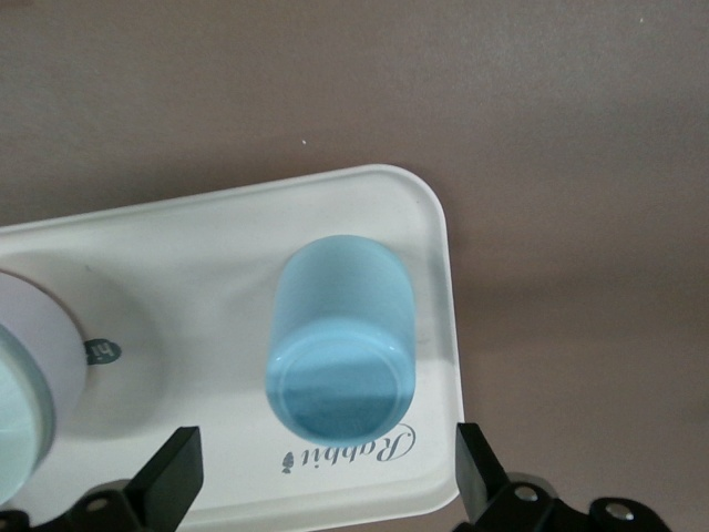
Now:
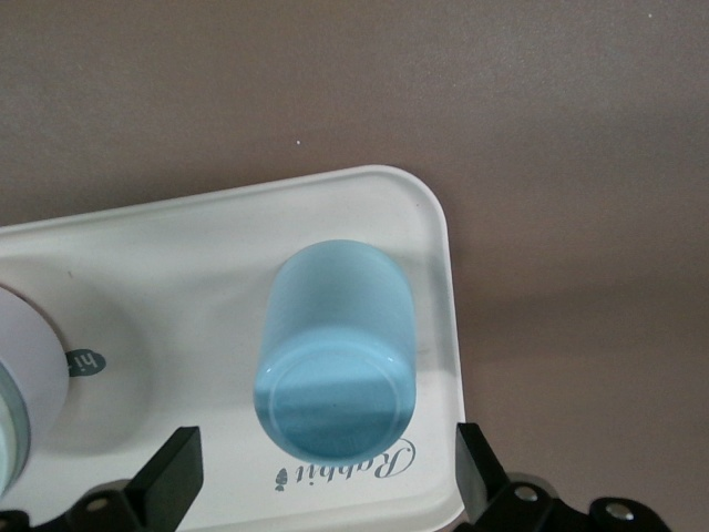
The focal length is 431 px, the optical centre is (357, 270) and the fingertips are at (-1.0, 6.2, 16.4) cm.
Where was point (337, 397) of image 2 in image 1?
[342, 383]
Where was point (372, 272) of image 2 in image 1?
[374, 266]
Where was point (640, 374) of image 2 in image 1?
[633, 362]
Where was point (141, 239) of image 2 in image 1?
[154, 235]
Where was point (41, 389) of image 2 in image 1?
[62, 377]
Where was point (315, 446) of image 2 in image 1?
[321, 428]
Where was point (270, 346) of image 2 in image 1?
[279, 336]
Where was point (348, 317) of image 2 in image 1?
[352, 309]
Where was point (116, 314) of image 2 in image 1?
[131, 305]
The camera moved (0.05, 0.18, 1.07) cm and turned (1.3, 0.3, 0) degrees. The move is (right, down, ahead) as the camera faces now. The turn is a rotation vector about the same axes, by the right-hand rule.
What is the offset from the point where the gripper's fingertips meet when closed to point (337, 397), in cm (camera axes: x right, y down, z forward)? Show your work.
In image 1: (342, 383)
Lens distortion: small
Corrected for the turn = (342, 383) rotated by (-1.3, -0.3, 0) degrees = (340, 394)
Parallax in x = 340 - 337 = 3 px, too small to triangulate
Depth by eye ≈ 14.0 cm
Right of the camera = (x - centre x) * depth / focal length = (337 - 357) * 14.0 / 431 = -0.6 cm
Down from the camera = (y - centre y) * depth / focal length = (397 - 270) * 14.0 / 431 = 4.1 cm
Offset = (right, down, depth) - fingertips = (-0.6, 4.1, 14.0) - (-1.0, 6.2, 16.4) = (0.4, -2.1, -2.4) cm
Would the fingertips close on that exact spot? no
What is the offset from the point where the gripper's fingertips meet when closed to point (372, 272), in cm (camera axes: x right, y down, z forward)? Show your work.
In image 1: (374, 266)
Lens distortion: small
Corrected for the turn = (374, 266) rotated by (-1.3, -0.3, 0) degrees = (372, 276)
Parallax in y = 276 - 272 = 4 px, too small to triangulate
Depth by eye ≈ 19.2 cm
Right of the camera = (x - centre x) * depth / focal length = (372 - 357) * 19.2 / 431 = 0.7 cm
Down from the camera = (y - centre y) * depth / focal length = (272 - 270) * 19.2 / 431 = 0.1 cm
Offset = (right, down, depth) - fingertips = (0.7, 0.1, 19.2) - (-1.0, 6.2, 16.4) = (1.7, -6.1, 2.8) cm
Would the fingertips close on that exact spot? no
